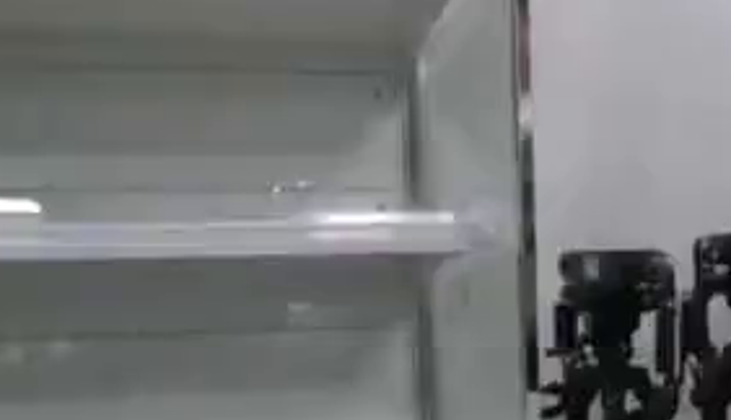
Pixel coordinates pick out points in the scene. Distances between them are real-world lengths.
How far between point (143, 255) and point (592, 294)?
0.653 m

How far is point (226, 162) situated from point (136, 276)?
0.237 meters

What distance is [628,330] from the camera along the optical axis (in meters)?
1.236

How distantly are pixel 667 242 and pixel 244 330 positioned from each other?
3.099 feet

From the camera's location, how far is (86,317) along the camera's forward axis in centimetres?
134.1

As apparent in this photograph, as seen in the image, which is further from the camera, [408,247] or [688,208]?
[688,208]

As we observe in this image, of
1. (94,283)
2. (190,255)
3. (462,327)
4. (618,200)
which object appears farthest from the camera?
(618,200)

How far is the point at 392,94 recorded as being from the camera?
149.7 centimetres

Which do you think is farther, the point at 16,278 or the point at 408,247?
the point at 16,278

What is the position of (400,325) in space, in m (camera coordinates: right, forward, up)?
(0.060, 1.424, -0.194)

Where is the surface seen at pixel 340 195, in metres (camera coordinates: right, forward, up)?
(-0.040, 1.468, 0.022)

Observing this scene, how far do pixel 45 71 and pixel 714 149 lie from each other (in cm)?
134.7

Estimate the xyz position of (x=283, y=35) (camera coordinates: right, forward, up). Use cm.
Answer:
(-13.0, 141.4, 28.1)

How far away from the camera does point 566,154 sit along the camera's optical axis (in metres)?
1.759

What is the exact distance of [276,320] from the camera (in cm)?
139.2

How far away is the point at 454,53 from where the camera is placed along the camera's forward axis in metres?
1.246

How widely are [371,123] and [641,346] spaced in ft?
1.914

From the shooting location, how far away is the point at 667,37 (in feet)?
6.032

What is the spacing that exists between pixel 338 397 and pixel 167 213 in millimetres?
407

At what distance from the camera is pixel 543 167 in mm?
1747

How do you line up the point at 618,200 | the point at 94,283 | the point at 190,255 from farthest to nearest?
the point at 618,200, the point at 94,283, the point at 190,255

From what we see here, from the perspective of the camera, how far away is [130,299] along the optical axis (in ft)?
4.449

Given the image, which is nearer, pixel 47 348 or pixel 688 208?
pixel 47 348
